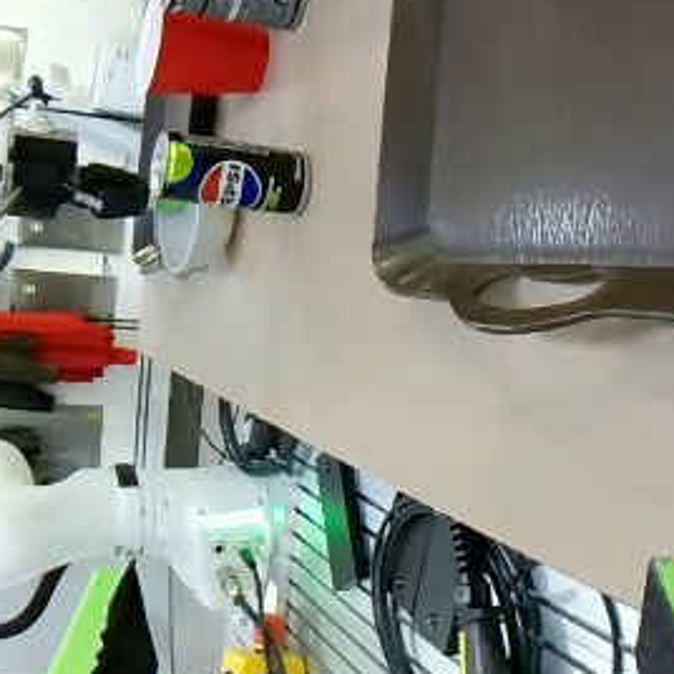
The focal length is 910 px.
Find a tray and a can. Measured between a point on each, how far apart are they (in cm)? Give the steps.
Tray: pixel (584, 121), depth ≈ 38.5 cm
Can: pixel (209, 172), depth ≈ 65.4 cm
Difference in the image plane ≈ 21.5 cm
Depth difference = 65.4 - 38.5 = 26.9 cm
Total distance = √(difference in the image plane² + depth difference²) = √(21.5² + 26.9²) = 34.4 cm
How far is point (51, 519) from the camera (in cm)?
98.4
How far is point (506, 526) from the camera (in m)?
0.43
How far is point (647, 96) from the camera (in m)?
0.35
